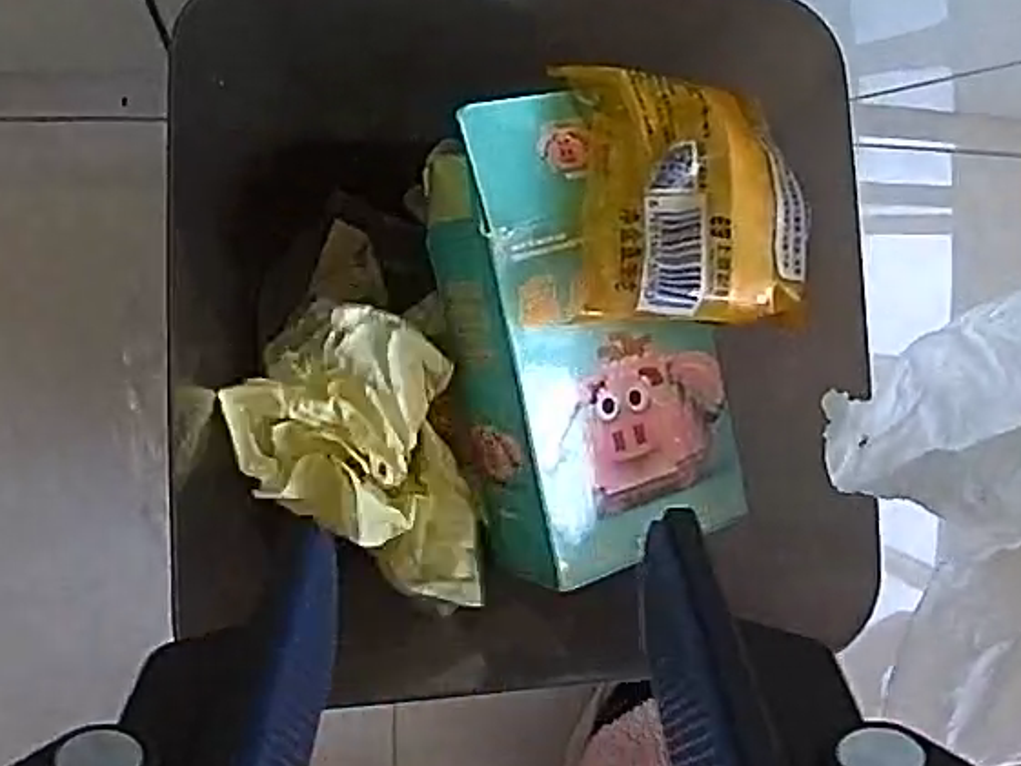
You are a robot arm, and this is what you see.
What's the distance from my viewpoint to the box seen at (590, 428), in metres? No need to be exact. About 0.33 metres.
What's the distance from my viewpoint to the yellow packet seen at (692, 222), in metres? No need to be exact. About 0.32 metres.
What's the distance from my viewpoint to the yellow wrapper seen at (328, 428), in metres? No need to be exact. About 0.34 metres.
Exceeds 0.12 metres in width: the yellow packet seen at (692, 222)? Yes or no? no
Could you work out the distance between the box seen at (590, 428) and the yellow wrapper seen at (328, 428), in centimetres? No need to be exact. Approximately 8 centimetres.
